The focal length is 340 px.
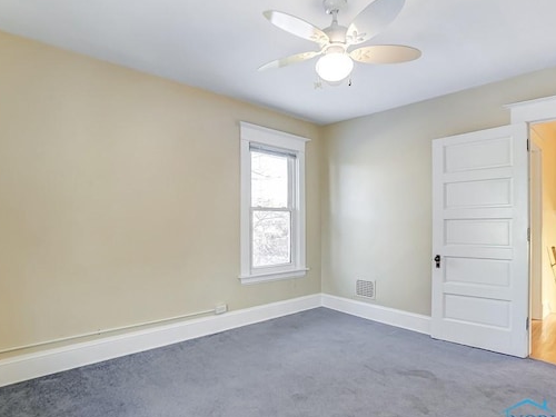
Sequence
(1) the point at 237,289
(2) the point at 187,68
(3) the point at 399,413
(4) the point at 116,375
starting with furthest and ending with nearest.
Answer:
(1) the point at 237,289 > (2) the point at 187,68 > (4) the point at 116,375 > (3) the point at 399,413

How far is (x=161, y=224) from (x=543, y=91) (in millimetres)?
3847

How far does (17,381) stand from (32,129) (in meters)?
1.95

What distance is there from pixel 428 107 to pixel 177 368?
3.81m

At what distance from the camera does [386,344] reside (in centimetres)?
346

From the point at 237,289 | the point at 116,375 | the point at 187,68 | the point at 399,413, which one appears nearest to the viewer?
the point at 399,413

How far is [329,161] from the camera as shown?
5.01 m

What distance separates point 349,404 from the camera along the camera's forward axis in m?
2.29

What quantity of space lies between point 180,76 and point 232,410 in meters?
2.97

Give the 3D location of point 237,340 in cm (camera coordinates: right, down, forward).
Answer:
(-43, 138, 347)

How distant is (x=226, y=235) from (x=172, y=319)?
107 centimetres

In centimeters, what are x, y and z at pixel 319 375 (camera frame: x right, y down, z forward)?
(34, 136, 272)

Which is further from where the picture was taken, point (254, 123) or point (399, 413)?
point (254, 123)

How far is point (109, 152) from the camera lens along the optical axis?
9.98 ft

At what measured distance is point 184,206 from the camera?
3542 mm

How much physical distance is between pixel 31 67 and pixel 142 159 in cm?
110

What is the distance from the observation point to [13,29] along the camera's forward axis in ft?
8.23

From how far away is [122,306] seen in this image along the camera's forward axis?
3072 mm

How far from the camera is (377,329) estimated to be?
3925 mm

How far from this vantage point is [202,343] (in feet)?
11.1

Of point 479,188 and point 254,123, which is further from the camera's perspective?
point 254,123

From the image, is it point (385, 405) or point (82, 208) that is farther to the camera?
point (82, 208)

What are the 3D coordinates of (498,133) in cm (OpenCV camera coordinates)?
(216, -73, 339)
